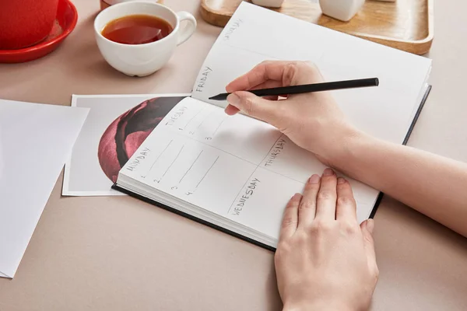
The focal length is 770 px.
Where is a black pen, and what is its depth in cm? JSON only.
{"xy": [308, 89], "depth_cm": 62.7}
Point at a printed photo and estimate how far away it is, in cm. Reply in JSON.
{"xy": [111, 139], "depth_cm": 64.5}
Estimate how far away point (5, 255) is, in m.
0.566
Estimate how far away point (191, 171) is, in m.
0.612
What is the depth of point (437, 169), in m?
0.602
